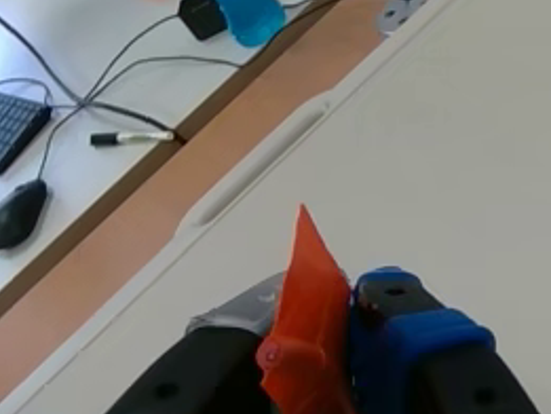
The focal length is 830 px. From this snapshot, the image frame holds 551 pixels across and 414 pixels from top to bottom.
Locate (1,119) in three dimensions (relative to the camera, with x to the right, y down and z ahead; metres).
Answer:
(-0.364, -0.115, 1.216)

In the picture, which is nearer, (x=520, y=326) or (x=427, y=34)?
(x=520, y=326)

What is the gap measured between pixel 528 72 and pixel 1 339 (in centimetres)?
68.0

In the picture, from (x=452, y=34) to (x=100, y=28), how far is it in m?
0.886

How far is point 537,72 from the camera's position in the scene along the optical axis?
422 mm

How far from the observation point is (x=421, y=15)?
0.497 meters

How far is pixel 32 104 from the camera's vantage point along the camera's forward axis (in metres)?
1.192

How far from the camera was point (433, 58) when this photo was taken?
46.9 centimetres

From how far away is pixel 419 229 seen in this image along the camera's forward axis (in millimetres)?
396

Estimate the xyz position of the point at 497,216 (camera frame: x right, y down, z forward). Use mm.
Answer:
(103, 4, 376)

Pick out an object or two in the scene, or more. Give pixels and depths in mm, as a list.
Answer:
- orange handle (309, 345): 103 mm

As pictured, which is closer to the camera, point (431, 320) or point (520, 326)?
point (431, 320)

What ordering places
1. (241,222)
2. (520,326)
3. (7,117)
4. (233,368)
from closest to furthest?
(233,368)
(520,326)
(241,222)
(7,117)

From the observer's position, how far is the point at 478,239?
372mm

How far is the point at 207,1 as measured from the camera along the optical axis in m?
1.053

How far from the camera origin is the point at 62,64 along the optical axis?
1.256 metres

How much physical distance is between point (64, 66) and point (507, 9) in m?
0.895

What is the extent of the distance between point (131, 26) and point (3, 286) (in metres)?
0.439
